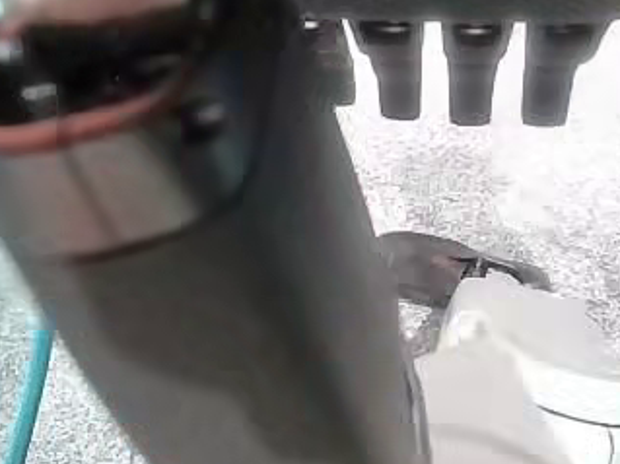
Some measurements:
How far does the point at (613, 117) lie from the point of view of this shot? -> 52.1 cm
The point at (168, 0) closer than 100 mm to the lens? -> yep
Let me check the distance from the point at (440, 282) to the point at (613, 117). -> 23.4 cm
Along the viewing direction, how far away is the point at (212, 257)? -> 6.2 cm
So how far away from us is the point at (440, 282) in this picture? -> 53.2 cm
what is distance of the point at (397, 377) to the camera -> 9.0 cm
